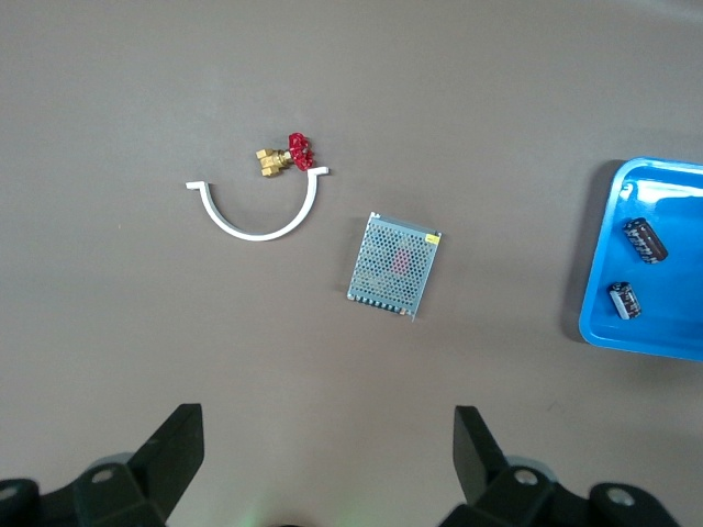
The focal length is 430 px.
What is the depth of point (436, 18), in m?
0.562
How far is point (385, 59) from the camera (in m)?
0.573
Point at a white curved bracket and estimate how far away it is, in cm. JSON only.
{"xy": [196, 186], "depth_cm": 58.9}
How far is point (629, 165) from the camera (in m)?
0.554
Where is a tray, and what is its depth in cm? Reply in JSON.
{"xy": [660, 191], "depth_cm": 58.5}
